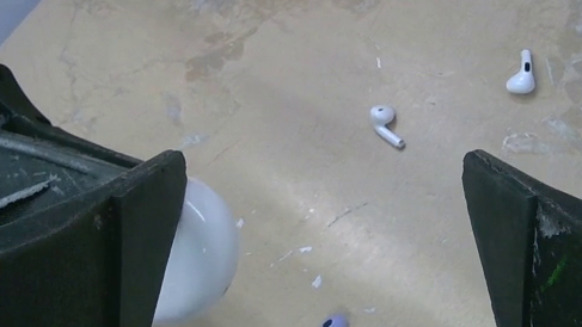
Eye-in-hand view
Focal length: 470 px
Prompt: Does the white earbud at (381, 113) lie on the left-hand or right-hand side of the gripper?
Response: right

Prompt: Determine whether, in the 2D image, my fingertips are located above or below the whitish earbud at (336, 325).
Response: above

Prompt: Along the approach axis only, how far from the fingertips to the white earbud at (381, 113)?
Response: approximately 0.114 meters

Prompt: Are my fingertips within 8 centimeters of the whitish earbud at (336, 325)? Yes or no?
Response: no

